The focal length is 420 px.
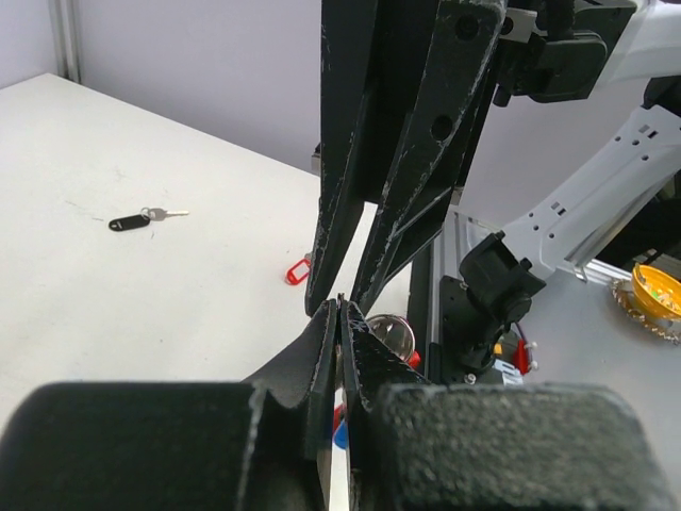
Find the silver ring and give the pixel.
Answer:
(388, 333)

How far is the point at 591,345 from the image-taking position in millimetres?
637

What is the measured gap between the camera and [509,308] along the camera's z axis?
0.472 metres

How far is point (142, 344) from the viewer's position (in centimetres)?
41.5

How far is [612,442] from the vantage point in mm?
31

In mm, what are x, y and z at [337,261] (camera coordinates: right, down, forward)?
(-2, 0, 177)

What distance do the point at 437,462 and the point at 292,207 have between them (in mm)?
644

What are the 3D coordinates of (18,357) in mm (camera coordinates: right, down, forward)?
(-290, 85, 369)

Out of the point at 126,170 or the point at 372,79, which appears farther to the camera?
the point at 126,170

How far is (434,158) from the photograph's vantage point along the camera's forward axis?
0.150m

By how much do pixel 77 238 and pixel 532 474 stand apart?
558mm

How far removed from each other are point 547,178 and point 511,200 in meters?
0.072

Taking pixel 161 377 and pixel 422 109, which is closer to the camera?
pixel 422 109

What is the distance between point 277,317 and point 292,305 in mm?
29

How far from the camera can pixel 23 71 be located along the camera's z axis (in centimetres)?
67.6

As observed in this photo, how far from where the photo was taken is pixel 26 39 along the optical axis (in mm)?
662

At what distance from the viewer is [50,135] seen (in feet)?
1.972

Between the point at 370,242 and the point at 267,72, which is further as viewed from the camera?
the point at 267,72

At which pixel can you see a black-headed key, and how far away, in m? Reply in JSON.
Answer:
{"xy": [135, 220], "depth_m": 0.528}
